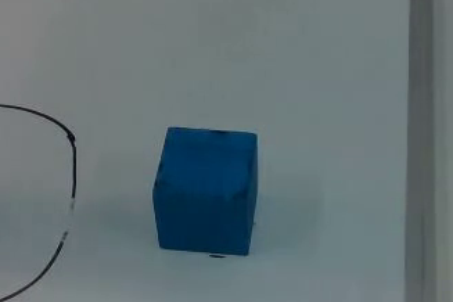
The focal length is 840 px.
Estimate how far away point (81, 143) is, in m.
0.522
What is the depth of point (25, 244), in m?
0.472
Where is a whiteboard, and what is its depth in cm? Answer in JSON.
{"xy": [101, 51], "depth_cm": 57.8}
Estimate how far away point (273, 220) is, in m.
0.481
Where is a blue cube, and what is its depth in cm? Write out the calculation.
Location: (207, 180)
Edges: (200, 252), (209, 130)
Apparent span = √((209 - 200)² + (252 - 130)²) = 122 px
Real span ≈ 6.6 cm
Distance from the camera = focal length × real span / apparent span = 840 × 6.6 / 122 = 45.4 cm
